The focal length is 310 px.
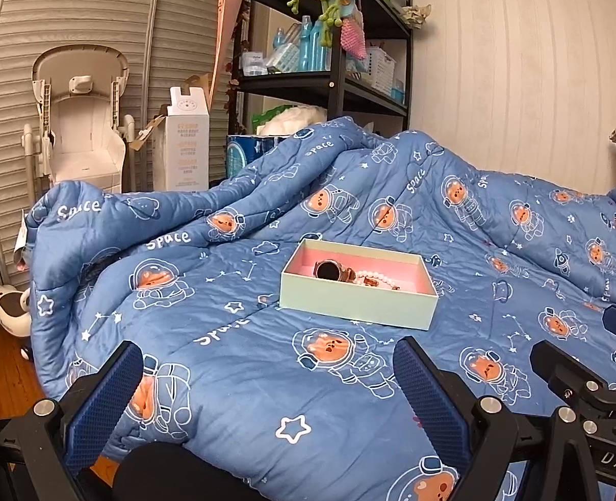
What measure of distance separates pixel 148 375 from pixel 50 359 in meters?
0.175

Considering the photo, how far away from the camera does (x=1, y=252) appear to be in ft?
2.923

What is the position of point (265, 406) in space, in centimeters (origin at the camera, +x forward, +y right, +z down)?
(23.0, -3.1, 12.7)

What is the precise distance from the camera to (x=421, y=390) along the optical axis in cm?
9.0

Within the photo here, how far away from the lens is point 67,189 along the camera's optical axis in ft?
1.151

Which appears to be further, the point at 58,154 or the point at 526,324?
the point at 58,154

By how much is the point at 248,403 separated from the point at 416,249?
502mm

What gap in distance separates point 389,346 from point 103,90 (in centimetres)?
148.8

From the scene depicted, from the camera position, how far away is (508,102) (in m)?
1.163

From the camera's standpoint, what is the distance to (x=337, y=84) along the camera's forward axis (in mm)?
875

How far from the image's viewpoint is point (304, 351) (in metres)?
0.312

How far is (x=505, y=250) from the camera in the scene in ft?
2.111

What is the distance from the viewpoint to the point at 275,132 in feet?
3.182

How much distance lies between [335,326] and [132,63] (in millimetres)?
1615

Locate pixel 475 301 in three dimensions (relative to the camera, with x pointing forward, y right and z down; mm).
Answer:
(461, 278, 82)

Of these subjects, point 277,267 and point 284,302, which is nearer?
point 284,302

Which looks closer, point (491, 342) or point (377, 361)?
point (377, 361)
